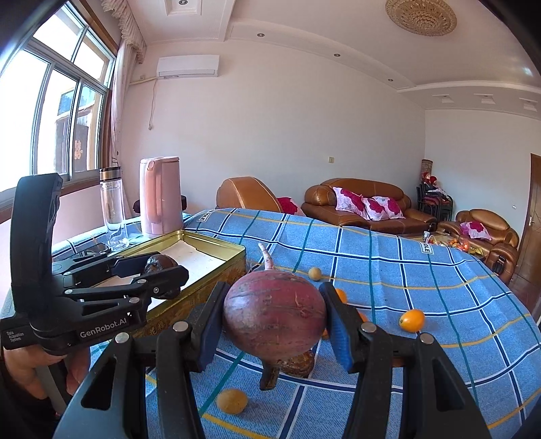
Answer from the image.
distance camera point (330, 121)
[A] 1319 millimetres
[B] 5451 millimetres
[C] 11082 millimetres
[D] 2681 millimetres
[D] 2681 millimetres
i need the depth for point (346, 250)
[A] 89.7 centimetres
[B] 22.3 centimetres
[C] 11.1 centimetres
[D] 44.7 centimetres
[D] 44.7 centimetres
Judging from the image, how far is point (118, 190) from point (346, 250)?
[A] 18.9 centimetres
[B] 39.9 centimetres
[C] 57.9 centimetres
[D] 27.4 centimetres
[C] 57.9 centimetres
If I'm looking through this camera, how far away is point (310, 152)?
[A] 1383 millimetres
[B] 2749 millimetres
[B] 2749 millimetres
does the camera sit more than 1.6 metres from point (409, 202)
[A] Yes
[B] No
[A] Yes
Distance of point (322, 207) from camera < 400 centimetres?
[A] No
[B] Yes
[B] Yes
